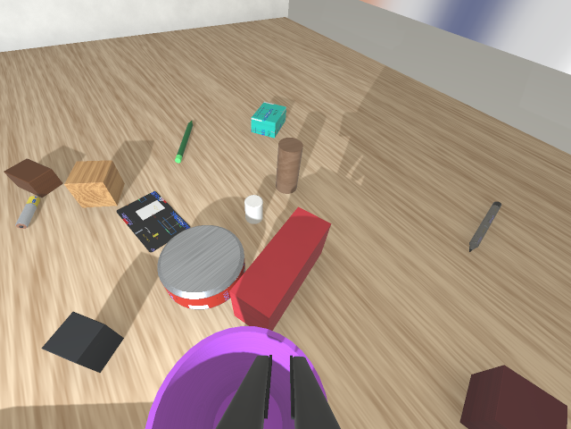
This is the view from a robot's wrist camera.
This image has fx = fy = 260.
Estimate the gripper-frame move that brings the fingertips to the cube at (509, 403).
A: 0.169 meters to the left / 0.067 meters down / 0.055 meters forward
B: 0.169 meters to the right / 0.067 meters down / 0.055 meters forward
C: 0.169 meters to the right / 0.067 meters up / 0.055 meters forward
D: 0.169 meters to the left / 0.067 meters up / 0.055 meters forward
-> B: 0.169 meters to the right / 0.067 meters down / 0.055 meters forward
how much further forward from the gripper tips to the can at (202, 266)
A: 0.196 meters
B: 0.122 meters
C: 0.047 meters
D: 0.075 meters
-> B: 0.122 meters
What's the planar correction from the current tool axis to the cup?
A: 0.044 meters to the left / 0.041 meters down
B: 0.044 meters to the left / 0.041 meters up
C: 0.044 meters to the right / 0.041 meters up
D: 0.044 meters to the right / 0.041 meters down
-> A: 0.044 meters to the left / 0.041 meters down
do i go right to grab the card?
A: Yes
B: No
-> B: No
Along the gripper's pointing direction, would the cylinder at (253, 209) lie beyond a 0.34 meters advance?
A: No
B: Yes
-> A: No
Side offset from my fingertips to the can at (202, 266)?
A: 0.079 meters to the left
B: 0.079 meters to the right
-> A: 0.079 meters to the left
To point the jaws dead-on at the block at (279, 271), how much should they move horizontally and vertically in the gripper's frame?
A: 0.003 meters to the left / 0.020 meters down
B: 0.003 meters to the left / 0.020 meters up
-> B: 0.003 meters to the left / 0.020 meters up
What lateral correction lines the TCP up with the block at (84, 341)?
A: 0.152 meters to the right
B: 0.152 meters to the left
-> B: 0.152 meters to the left
